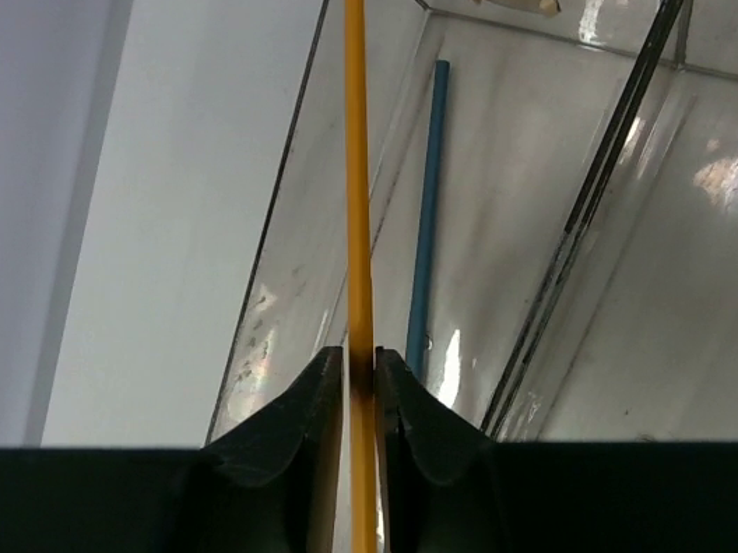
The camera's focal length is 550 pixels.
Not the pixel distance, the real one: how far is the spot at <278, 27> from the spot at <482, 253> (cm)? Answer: 12.3
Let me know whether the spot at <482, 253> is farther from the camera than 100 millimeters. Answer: Yes.
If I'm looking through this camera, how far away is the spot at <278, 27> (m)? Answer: 0.221
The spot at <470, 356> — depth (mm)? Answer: 195
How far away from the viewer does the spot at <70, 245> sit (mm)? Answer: 302
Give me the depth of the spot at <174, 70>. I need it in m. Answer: 0.246
